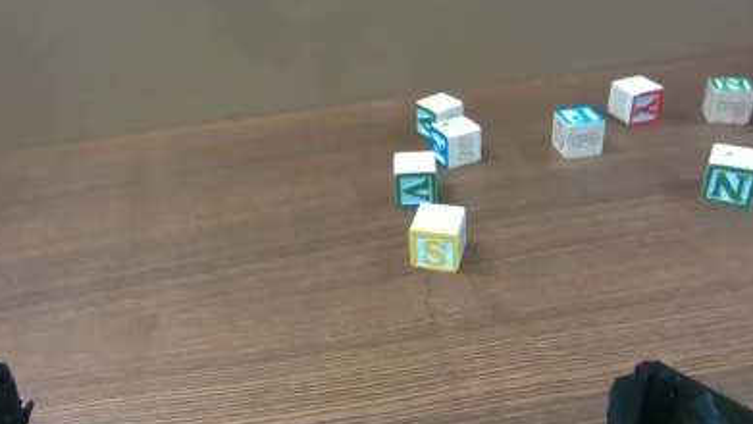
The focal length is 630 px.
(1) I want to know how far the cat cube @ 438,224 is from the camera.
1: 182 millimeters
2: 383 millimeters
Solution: 2
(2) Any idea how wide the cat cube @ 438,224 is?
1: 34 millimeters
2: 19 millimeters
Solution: 1
